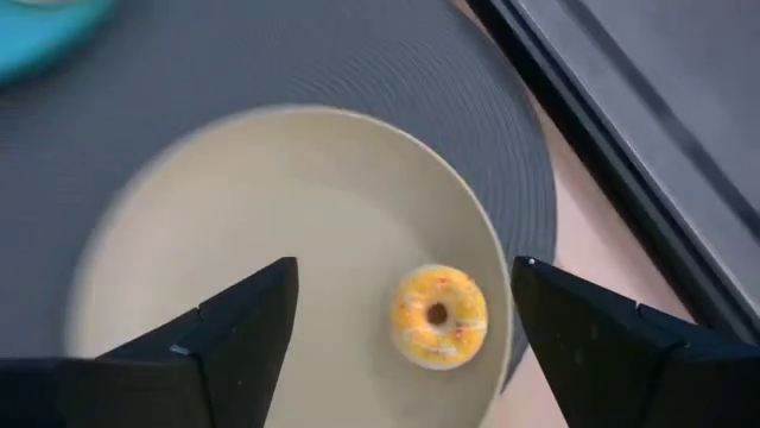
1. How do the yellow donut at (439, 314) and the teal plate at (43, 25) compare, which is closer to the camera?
The yellow donut
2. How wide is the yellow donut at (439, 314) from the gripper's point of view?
0.047 meters
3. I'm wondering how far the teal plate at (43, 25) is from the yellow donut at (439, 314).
0.288 meters
